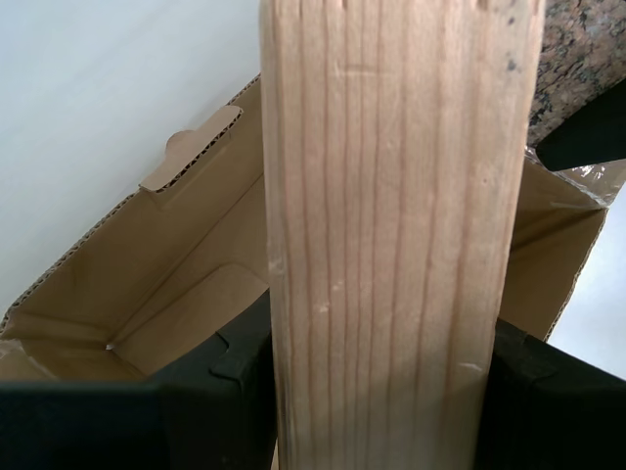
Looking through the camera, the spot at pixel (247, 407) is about 6.2 cm away.
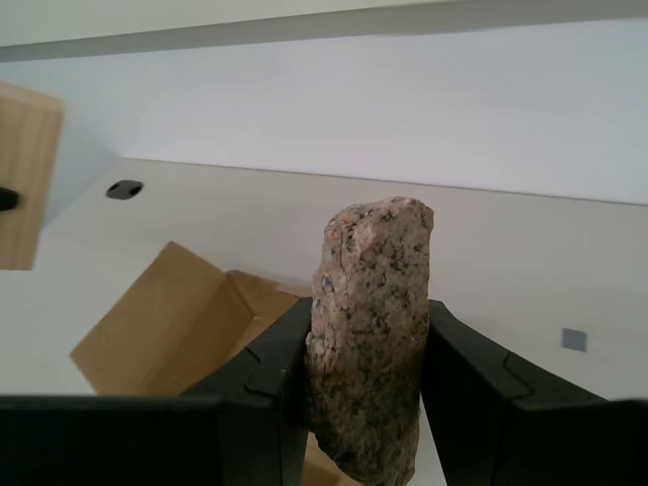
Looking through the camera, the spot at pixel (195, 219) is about 75.6 cm away.
